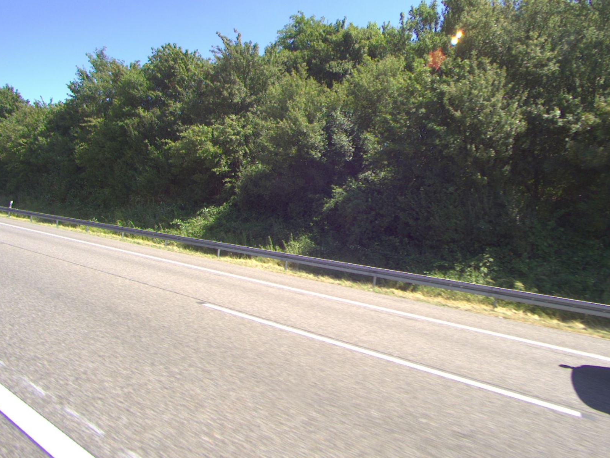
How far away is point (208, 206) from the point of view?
26480 millimetres

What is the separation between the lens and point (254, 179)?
75.8 ft

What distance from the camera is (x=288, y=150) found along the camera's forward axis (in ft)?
64.4

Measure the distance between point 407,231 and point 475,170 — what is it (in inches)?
152

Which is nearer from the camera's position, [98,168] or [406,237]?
[406,237]

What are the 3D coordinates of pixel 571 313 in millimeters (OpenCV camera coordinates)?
(8357, 2554, 11275)

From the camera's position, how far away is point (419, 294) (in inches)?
542

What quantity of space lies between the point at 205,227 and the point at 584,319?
17.8 meters

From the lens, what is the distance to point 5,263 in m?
9.22

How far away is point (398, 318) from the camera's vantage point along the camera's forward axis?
27.4ft

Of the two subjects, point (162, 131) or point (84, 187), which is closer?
point (162, 131)

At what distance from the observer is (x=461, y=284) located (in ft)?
37.7

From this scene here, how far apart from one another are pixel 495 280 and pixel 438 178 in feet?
16.1

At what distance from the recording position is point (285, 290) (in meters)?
10.4

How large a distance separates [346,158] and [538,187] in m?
9.32

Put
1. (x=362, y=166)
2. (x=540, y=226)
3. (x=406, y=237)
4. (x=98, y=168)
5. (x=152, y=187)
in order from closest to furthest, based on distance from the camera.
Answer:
1. (x=540, y=226)
2. (x=406, y=237)
3. (x=362, y=166)
4. (x=152, y=187)
5. (x=98, y=168)

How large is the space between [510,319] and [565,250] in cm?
629

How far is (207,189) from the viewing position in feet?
87.8

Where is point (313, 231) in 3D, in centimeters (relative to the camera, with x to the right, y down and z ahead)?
(50, 10, 1981)

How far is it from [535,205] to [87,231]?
28.1 m

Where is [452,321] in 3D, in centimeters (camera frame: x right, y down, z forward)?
(352, 212, 873)

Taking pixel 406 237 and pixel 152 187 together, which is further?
pixel 152 187

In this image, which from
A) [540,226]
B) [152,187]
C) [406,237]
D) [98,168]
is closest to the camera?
[540,226]
